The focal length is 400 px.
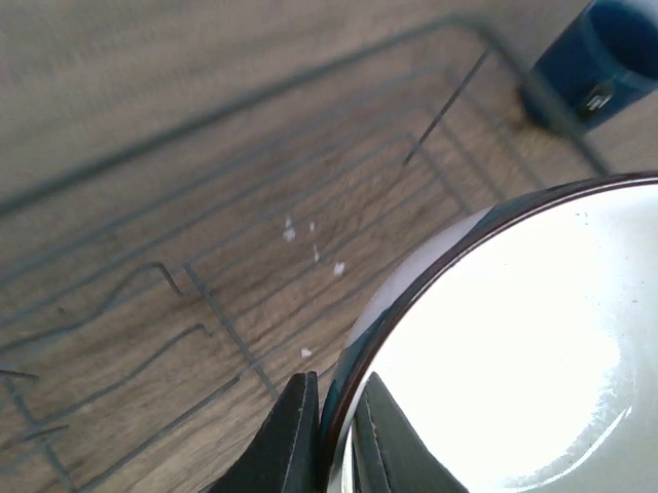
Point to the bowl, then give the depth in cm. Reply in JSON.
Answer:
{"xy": [514, 350], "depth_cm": 11.4}

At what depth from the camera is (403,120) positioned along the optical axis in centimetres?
34.8

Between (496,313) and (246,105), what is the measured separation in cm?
26.7

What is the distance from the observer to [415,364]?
0.345 ft

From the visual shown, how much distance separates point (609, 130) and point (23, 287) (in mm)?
521

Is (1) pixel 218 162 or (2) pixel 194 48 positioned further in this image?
(2) pixel 194 48

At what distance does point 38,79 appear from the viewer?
0.279 m

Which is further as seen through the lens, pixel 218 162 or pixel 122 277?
pixel 218 162

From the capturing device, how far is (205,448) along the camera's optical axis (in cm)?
23.5

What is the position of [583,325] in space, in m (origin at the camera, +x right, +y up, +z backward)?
(0.071, -0.021, -0.114)

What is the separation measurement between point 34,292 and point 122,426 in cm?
9.6

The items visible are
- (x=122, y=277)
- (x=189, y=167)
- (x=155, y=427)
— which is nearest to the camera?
(x=155, y=427)

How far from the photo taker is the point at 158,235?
266 millimetres

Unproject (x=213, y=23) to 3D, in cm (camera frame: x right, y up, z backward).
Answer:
(-9.9, 18.8, -33.0)

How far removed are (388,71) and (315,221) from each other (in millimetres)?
166

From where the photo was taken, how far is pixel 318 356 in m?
0.268

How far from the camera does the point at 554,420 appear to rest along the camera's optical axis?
0.120 meters

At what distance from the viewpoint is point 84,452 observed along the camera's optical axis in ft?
0.723

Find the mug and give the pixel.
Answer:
[607, 52]
